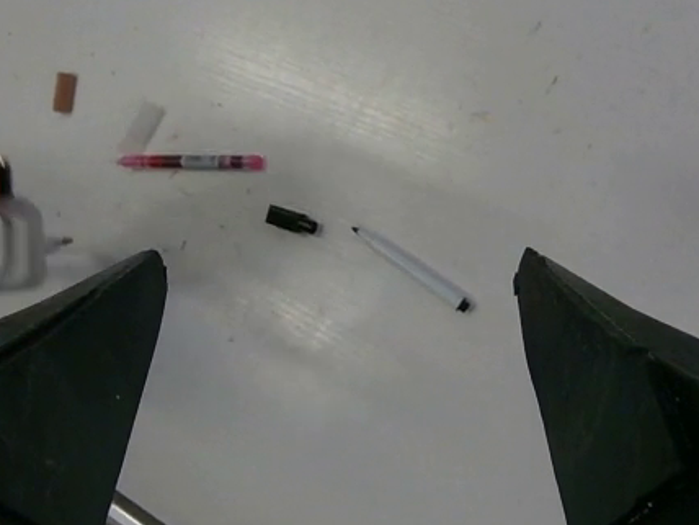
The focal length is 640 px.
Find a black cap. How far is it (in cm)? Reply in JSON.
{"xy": [294, 218], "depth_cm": 41.9}
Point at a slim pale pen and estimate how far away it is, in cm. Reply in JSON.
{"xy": [412, 267], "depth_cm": 40.0}
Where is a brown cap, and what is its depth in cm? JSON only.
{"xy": [64, 92], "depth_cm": 49.5}
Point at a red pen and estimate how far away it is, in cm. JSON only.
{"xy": [193, 161], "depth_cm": 45.0}
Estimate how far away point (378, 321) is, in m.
0.405
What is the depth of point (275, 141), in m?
0.439
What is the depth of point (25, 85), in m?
0.514
